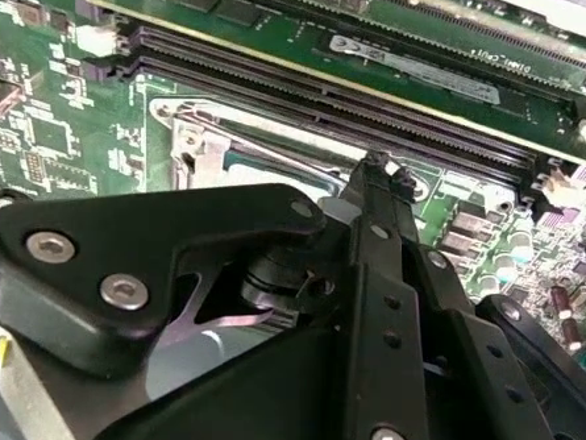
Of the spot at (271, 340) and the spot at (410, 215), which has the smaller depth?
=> spot at (271, 340)
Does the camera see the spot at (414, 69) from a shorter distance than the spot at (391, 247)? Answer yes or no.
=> No.
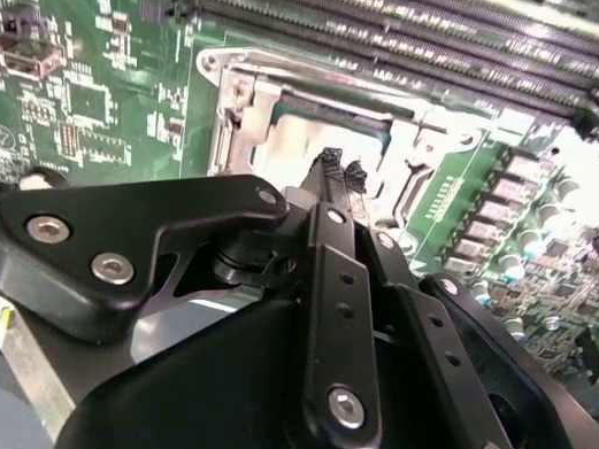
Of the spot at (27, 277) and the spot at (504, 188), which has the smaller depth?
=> spot at (27, 277)
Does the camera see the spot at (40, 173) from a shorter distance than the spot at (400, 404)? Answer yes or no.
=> No.
